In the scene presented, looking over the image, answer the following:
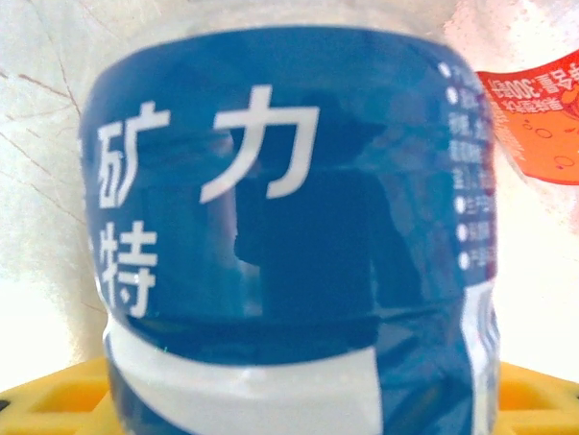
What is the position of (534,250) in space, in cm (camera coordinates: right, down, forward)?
(8.5, 1.1, 13.0)

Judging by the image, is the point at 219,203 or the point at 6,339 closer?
the point at 219,203

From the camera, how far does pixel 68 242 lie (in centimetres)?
8.5

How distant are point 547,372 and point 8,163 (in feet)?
0.61

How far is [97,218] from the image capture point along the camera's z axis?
0.206ft

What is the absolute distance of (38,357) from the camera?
0.285ft

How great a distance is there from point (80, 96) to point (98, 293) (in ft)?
0.15

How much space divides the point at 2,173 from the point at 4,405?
4.6 centimetres

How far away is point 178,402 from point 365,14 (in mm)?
94

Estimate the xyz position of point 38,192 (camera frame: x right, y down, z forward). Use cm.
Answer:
(-5.5, -0.5, 8.1)

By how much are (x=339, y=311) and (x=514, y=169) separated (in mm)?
99

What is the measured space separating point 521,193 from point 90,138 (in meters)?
0.13

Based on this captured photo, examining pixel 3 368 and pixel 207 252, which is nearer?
pixel 207 252

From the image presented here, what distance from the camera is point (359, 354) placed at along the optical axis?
49 millimetres

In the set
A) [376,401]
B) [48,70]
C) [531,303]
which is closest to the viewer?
[376,401]

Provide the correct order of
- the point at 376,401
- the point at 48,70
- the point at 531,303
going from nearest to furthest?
the point at 376,401 → the point at 48,70 → the point at 531,303

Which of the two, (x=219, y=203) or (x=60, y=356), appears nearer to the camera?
(x=219, y=203)

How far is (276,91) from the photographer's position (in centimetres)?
5.1

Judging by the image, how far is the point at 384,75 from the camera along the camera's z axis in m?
0.05

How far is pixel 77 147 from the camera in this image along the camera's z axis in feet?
0.27

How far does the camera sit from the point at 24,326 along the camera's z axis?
85 mm

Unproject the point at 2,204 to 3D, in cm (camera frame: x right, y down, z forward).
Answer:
(-6.1, -0.3, 7.9)

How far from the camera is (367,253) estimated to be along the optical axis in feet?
0.17
